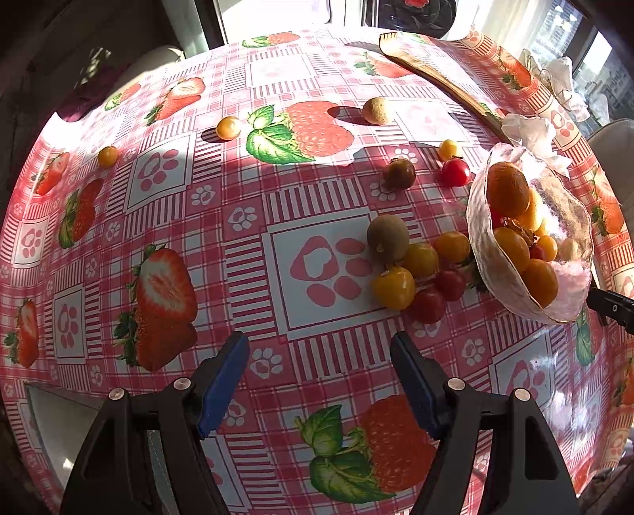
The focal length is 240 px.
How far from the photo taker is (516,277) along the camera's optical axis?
0.311 feet

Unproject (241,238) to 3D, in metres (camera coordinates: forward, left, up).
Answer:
(0.155, 0.051, 0.021)

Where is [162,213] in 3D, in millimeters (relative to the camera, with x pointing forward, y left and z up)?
(159, 123, 44)

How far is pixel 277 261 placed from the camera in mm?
150

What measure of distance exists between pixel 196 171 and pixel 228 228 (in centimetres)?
6.7

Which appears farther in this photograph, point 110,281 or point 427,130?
point 427,130

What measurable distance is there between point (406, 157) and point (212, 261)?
165mm

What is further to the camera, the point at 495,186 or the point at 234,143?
the point at 234,143

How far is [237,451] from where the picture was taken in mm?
118

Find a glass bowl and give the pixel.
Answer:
[570,301]

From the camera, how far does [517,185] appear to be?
104 millimetres

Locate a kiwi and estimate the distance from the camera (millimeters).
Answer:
(387, 238), 131 millimeters

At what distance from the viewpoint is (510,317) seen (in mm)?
138

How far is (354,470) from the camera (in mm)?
114

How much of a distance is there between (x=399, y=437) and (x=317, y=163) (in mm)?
197

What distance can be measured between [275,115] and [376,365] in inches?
8.44

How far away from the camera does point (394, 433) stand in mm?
121

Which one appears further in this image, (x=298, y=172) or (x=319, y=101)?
(x=319, y=101)

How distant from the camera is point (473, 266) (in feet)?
0.487
